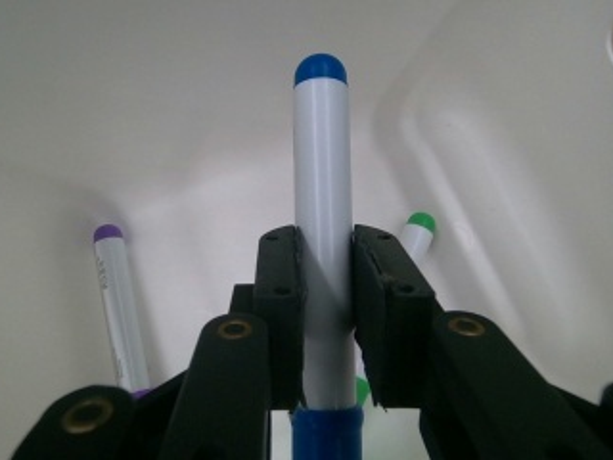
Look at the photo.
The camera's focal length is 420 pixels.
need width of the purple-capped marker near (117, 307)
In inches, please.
Just about 0.6 in.
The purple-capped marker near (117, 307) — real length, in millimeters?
I'd say 86 mm.
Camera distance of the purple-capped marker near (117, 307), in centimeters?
The purple-capped marker near (117, 307) sits about 20.9 cm away.
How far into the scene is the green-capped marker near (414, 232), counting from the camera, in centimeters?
Looks like 21.7 cm.
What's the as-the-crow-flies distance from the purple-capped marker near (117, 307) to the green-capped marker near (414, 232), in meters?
I get 0.157 m.
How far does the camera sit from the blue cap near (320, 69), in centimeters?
Roughly 9.6 cm.
